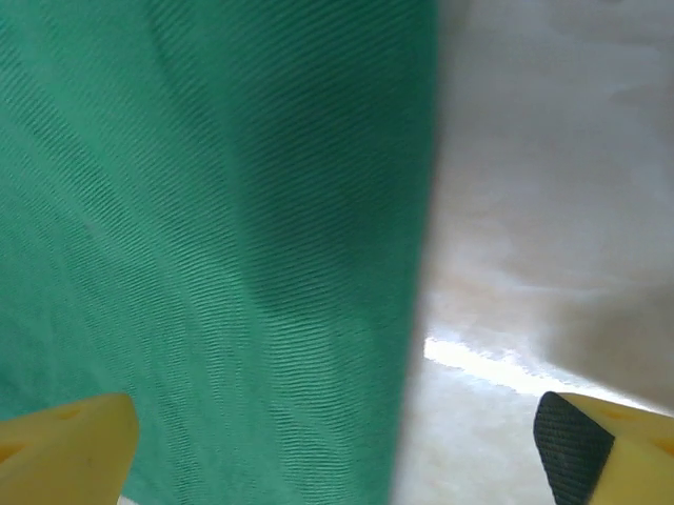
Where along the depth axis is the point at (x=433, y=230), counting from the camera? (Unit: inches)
4.3
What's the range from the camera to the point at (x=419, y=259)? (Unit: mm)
114
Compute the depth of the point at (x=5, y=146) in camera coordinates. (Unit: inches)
6.9
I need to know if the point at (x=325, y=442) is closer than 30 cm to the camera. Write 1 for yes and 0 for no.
1
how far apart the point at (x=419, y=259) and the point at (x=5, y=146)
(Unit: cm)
18.2
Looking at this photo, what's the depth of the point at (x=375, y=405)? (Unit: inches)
5.1
